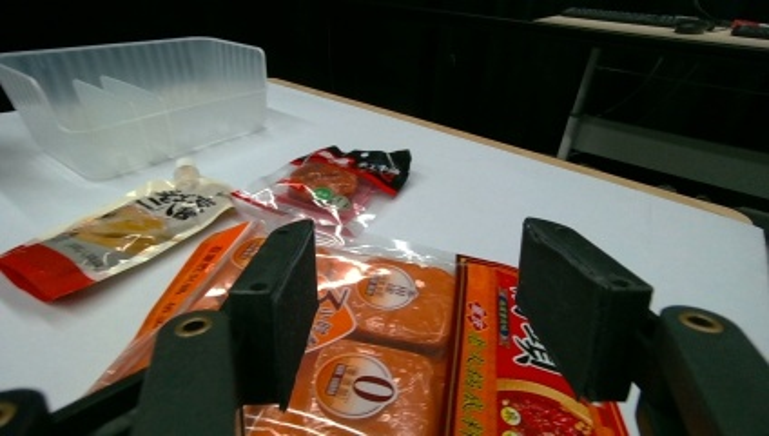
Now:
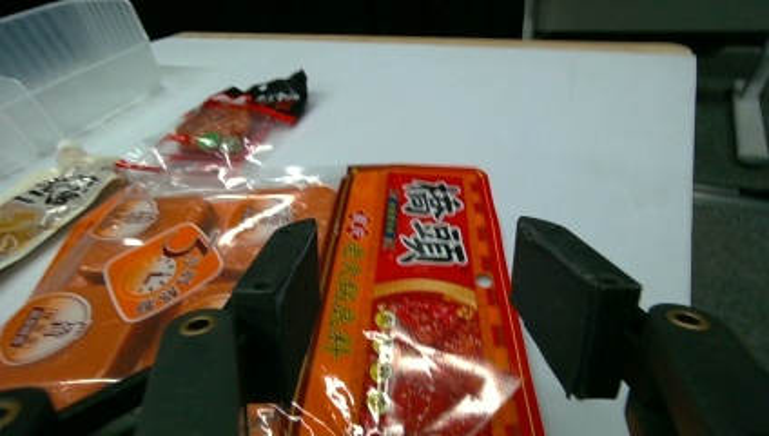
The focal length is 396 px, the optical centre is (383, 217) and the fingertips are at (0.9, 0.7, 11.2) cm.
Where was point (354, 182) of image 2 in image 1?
[469, 273]
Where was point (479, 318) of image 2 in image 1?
[596, 435]
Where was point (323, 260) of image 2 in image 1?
[452, 345]
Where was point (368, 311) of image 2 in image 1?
[494, 403]
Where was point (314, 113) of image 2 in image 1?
[412, 191]
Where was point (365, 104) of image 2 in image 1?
[459, 195]
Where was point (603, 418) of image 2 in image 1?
out of view
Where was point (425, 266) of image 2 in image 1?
[540, 371]
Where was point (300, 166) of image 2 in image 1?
[406, 241]
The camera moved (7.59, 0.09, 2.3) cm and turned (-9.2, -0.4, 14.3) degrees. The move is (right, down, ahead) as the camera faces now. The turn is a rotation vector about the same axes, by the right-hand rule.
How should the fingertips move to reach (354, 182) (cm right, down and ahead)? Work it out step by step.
Same point in image 1: (469, 273)
Lens distortion: small
With the camera's turn undone = (469, 273) rotated by (9.2, 0.4, -14.3) degrees = (475, 187)
Disparity in x = 475 - 354 = 121 px
Pixels from centre = 475 - 383 = 92 px
Depth = (focal length × move right - pixels from centre × move ahead) / disparity = (396 × 7.59 - 92 × 2.3) / 121 = (3005.64 - 211.6) / 121 = 2794.04 / 121 = 23.1 cm
Right of the camera = (x - centre x) × depth / focal length = (354 - 383) × 23.1 / 396 = -1.7 cm
Down from the camera = (y - centre y) × depth / focal length = (182 - 217) × 23.1 / 396 = -2.0 cm
Offset = (right, down, depth) - fingertips = (-1.7, -2.0, 23.1) - (0.9, 0.7, 11.2) = (-2.6, -2.7, 11.9) cm
Between the fingers? no
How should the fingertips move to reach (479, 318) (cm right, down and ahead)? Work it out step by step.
Same point in image 1: (596, 435)
Lens distortion: small
With the camera's turn undone = (596, 435) rotated by (9.2, 0.4, -14.3) degrees = (624, 305)
Disparity in x = 624 - 479 = 145 px
Pixels from centre = 624 - 383 = 241 px
Depth = (focal length × move right - pixels from centre × move ahead) / disparity = (396 × 7.59 - 241 × 2.3) / 145 = (3005.64 - 554.3) / 145 = 2451.34 / 145 = 16.9 cm
Right of the camera = (x - centre x) × depth / focal length = (479 - 383) × 16.9 / 396 = 4.1 cm
Down from the camera = (y - centre y) × depth / focal length = (318 - 217) × 16.9 / 396 = 4.3 cm
Offset = (right, down, depth) - fingertips = (4.1, 4.3, 16.9) - (0.9, 0.7, 11.2) = (3.2, 3.6, 5.7) cm
Between the fingers? no
